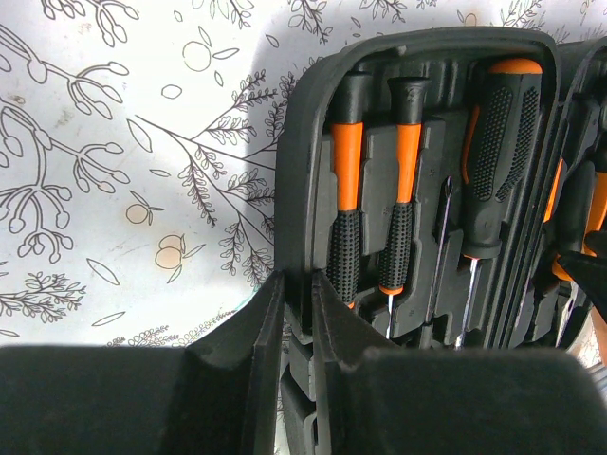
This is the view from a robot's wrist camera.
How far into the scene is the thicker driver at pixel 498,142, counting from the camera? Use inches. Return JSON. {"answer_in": 6.5}
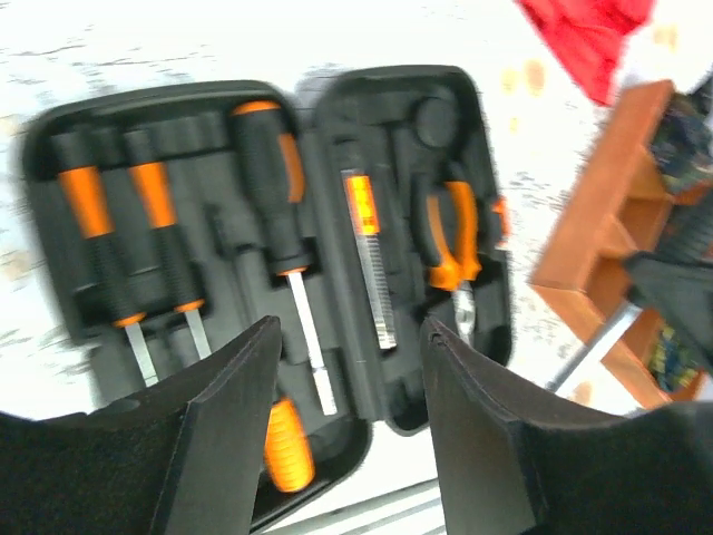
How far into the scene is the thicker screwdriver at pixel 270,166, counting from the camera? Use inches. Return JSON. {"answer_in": 9.4}
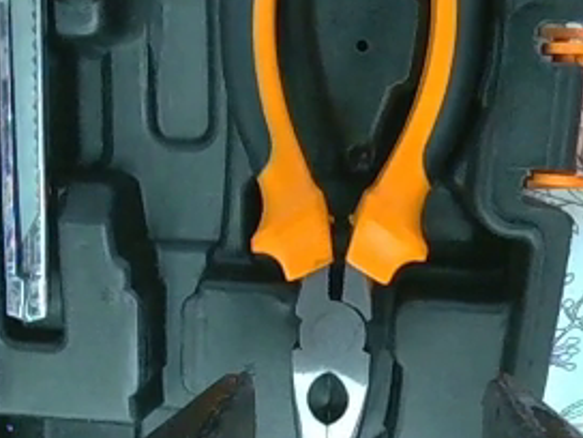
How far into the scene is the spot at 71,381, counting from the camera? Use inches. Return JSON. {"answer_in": 8.4}
